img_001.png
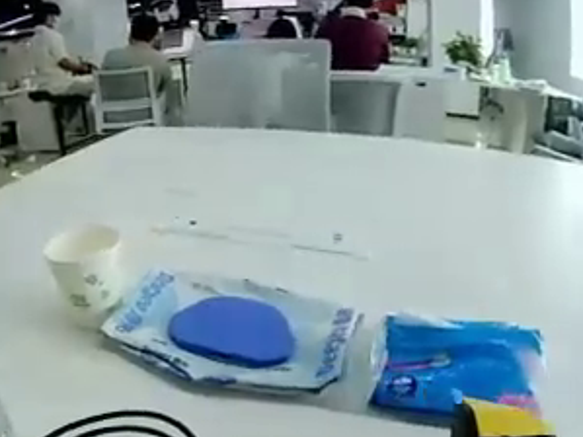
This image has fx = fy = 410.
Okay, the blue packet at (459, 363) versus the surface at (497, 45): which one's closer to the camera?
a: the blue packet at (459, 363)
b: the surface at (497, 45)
a: the blue packet at (459, 363)
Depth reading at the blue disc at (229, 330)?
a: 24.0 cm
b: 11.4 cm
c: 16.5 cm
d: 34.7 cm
d: 34.7 cm
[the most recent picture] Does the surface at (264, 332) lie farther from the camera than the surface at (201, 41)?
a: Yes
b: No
b: No
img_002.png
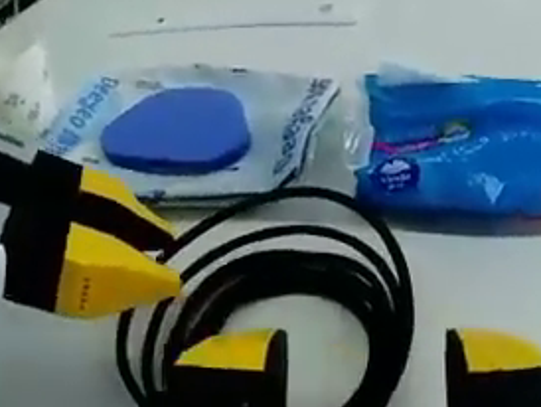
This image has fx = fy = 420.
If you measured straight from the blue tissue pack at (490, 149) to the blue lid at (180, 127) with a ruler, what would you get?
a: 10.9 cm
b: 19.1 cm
b: 19.1 cm
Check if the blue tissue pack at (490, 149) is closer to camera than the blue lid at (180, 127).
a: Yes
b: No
a: Yes
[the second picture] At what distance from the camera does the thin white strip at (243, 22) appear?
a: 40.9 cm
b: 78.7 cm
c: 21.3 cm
a: 40.9 cm
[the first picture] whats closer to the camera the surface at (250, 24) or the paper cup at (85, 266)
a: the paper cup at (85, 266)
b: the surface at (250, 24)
a: the paper cup at (85, 266)
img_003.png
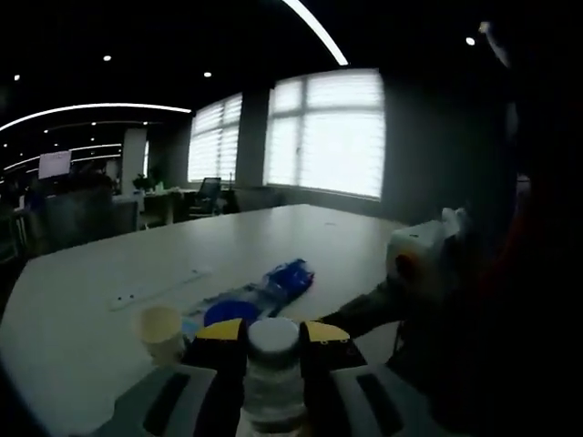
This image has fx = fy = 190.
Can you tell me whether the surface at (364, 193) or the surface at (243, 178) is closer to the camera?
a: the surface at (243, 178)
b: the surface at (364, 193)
b: the surface at (364, 193)
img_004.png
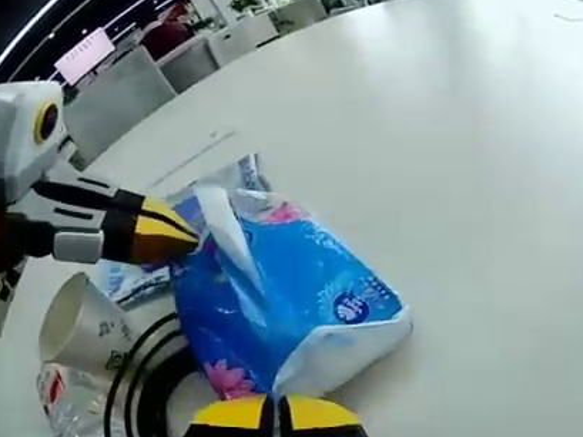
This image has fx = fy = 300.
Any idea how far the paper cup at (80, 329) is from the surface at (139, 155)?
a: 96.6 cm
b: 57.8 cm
b: 57.8 cm
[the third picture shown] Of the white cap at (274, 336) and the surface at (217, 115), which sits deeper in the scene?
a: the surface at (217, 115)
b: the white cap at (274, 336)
a: the surface at (217, 115)
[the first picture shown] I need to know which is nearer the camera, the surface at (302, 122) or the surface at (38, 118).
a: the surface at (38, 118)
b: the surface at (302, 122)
b: the surface at (302, 122)
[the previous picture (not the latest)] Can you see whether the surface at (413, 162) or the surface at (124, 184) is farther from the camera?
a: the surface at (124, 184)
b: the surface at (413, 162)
a: the surface at (124, 184)
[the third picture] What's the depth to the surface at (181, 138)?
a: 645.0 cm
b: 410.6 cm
b: 410.6 cm
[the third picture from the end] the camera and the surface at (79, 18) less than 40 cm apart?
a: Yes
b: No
b: No
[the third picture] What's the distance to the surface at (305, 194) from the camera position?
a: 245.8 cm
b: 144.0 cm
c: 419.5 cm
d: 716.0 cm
a: 245.8 cm
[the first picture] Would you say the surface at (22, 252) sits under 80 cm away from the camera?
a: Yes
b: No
a: Yes
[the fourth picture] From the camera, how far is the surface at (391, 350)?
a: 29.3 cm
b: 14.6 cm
b: 14.6 cm
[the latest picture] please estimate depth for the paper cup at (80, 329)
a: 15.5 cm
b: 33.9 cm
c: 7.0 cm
a: 15.5 cm
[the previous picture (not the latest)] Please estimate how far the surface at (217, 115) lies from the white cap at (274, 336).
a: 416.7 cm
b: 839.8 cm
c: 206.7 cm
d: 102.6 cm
a: 416.7 cm
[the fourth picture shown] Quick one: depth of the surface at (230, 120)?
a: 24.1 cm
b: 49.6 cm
b: 49.6 cm
